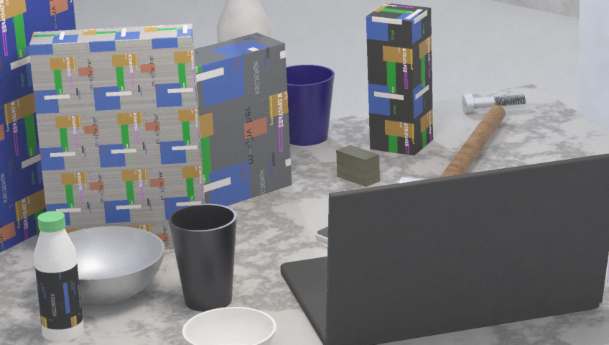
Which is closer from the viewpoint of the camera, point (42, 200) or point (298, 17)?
point (42, 200)

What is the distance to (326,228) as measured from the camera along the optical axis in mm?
2282

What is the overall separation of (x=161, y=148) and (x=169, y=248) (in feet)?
0.447

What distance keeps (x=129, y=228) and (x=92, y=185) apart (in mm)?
79

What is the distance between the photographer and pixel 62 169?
2.218 m

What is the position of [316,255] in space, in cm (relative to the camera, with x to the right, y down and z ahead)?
(1.5, 10.3, 222.8)

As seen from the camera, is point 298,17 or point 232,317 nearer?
point 232,317

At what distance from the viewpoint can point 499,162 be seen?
248.5 cm

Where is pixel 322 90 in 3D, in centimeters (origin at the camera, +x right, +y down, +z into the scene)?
(2.6, -11.6, 254.2)

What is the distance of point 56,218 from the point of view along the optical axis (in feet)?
6.571

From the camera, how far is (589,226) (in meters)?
1.989

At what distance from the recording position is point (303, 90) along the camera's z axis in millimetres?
2530

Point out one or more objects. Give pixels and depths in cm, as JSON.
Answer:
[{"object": "bolt", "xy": [490, 101], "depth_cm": 266.0}, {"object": "box", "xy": [400, 78], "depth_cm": 248.7}]

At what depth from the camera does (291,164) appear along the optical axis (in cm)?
251.3

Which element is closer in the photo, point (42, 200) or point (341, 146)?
point (42, 200)

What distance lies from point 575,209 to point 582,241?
0.154 feet

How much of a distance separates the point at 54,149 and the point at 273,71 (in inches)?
12.90

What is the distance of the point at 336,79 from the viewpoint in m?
5.346
